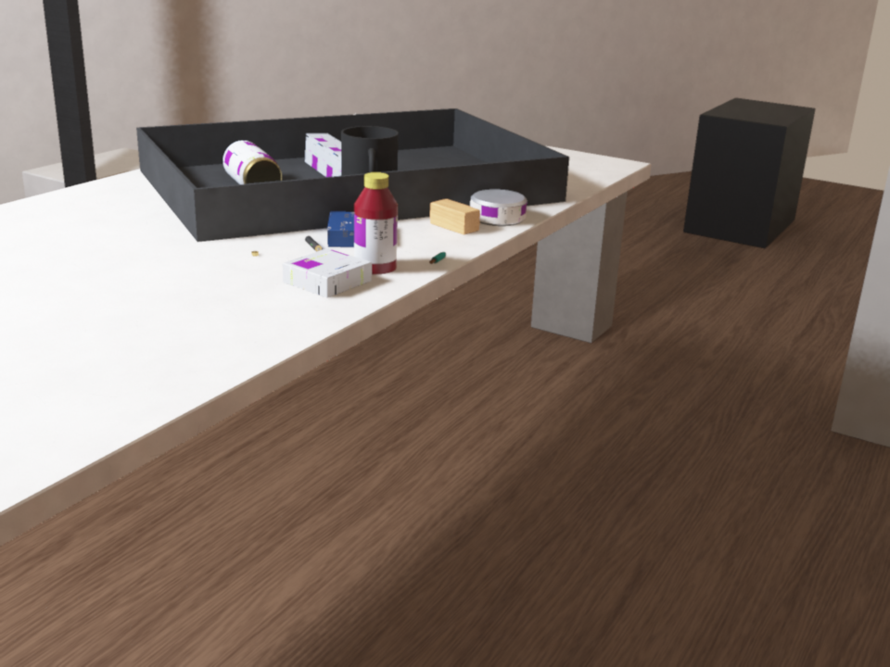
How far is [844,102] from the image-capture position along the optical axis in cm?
600.6

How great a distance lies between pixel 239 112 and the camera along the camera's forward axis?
423.7 centimetres

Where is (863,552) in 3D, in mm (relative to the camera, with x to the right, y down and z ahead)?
(981, 514, 2339)

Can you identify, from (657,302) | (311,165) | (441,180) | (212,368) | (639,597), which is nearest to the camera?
(212,368)

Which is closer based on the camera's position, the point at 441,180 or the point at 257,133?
the point at 441,180

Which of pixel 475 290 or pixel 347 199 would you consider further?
pixel 475 290

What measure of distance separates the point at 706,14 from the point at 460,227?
4.32 m

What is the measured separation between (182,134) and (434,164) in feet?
1.45

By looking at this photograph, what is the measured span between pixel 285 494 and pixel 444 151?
101.9 centimetres

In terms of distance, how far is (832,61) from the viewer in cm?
582.9

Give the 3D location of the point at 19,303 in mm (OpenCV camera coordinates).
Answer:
(-491, -35, 1153)

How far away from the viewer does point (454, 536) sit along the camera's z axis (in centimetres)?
233.5

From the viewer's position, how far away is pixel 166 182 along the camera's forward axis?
1.50m

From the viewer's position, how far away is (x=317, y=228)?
1.45 meters

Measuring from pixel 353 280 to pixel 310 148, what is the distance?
58.9 centimetres

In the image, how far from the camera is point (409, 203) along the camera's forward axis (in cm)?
149.7

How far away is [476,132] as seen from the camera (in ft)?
6.07
